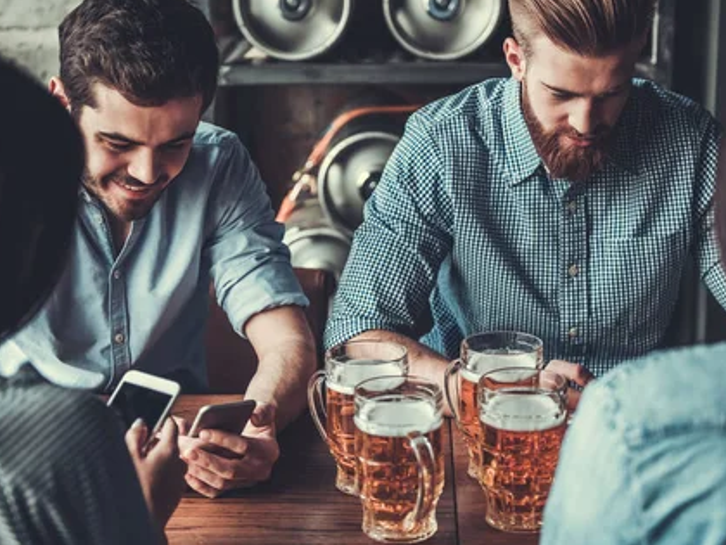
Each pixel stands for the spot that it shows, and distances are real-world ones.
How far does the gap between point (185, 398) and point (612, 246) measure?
32.8 inches

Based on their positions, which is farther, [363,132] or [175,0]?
[363,132]

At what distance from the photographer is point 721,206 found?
0.89 meters

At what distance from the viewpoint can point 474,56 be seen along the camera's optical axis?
3019 mm

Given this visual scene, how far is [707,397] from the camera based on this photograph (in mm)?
853

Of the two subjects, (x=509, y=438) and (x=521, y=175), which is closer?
(x=509, y=438)

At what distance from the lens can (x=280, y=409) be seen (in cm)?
160

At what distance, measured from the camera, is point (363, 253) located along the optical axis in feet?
6.59

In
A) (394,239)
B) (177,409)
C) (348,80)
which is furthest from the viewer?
(348,80)

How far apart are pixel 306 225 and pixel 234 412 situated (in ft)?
5.59

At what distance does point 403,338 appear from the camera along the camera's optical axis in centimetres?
188

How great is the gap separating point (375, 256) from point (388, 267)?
3cm

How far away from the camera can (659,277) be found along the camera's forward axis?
2.04 m

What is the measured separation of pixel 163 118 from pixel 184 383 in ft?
1.81

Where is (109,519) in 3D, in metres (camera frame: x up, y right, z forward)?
(-0.21, -0.22, 0.93)

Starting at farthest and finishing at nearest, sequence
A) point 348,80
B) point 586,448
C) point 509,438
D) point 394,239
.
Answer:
point 348,80 > point 394,239 > point 509,438 > point 586,448

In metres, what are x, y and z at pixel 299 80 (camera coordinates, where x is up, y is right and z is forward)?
(0.52, -0.17, 2.98)

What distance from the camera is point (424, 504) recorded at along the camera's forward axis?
1243 millimetres

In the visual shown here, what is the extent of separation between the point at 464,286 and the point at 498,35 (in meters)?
1.26

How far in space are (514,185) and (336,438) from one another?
0.79 m

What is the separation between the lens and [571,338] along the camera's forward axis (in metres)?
2.05

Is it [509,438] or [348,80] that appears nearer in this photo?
[509,438]

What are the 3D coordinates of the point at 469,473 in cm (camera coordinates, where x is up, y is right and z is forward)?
(-26, 14, 145)
